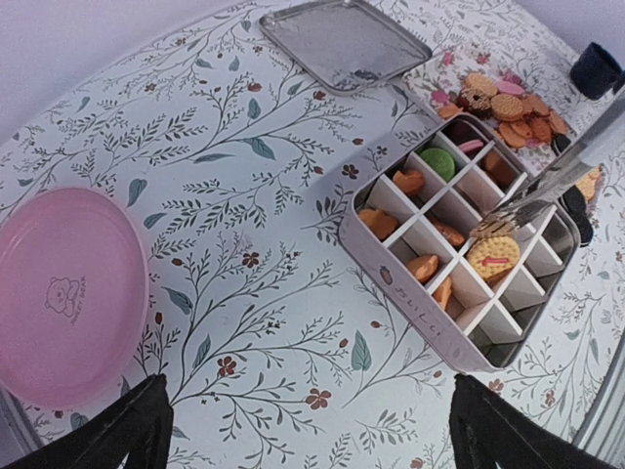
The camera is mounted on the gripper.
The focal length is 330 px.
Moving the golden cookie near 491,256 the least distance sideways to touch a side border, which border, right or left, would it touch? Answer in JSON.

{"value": "right"}

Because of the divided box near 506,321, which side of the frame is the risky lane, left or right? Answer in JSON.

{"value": "right"}

